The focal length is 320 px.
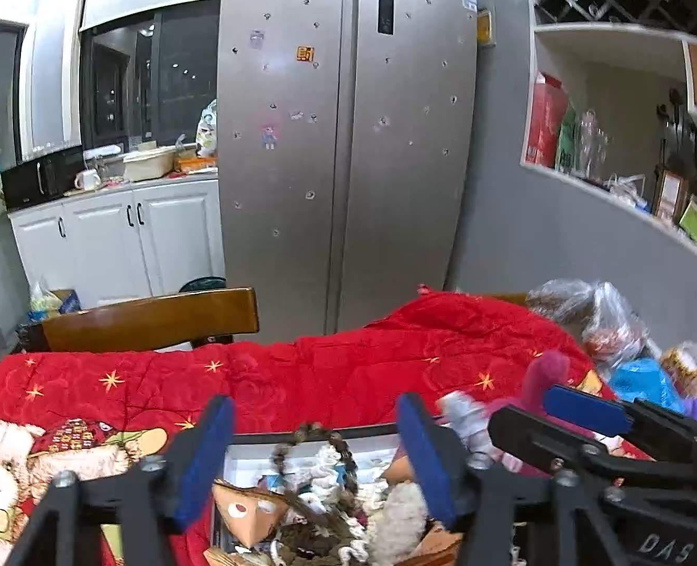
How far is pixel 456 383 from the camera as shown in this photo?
354 millimetres

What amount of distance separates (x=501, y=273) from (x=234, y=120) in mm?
1042

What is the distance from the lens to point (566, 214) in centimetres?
77.0

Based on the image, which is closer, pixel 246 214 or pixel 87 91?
pixel 246 214

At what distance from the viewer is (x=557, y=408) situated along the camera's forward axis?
5.76 inches

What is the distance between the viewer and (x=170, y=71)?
4.455 ft

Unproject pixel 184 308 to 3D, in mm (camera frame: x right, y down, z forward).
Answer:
(-255, 36, 454)

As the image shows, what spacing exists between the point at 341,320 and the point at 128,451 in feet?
3.68

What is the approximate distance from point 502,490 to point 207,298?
0.47m

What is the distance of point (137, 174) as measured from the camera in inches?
50.17

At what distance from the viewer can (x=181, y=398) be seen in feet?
0.95

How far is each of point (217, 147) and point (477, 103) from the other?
38.58 inches

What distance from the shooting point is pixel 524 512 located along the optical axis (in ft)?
0.20

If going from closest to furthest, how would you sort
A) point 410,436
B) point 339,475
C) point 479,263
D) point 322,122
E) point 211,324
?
point 410,436 < point 339,475 < point 211,324 < point 322,122 < point 479,263

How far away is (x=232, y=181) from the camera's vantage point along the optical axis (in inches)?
38.52

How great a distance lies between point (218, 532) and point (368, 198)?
1.08m

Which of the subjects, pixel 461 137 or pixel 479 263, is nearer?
pixel 461 137

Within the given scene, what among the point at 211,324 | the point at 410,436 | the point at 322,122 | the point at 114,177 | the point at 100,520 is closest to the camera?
the point at 100,520

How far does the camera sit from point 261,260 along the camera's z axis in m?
1.14

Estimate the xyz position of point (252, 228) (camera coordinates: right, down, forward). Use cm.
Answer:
(-32.9, -19.5, 107.4)

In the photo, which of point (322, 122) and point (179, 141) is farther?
point (179, 141)

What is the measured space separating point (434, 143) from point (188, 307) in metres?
0.99

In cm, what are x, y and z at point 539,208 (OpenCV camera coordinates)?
(60.7, -24.8, 87.6)
